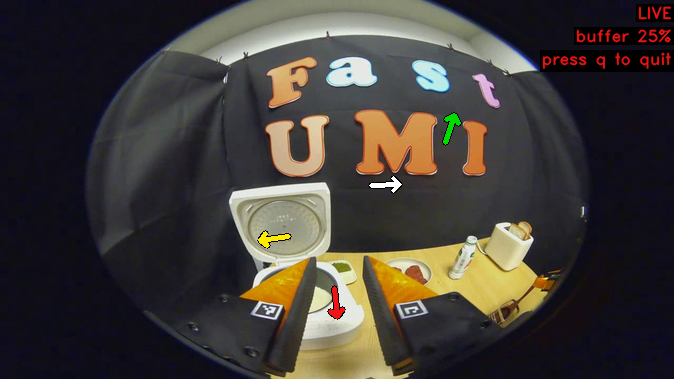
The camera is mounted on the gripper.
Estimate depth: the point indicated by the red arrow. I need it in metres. around 0.247 m
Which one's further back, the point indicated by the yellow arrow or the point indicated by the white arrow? the point indicated by the white arrow
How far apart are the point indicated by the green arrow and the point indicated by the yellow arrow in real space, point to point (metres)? around 0.918 m
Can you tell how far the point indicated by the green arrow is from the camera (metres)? around 0.537 m
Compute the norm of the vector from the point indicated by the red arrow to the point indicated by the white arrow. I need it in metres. around 0.600 m
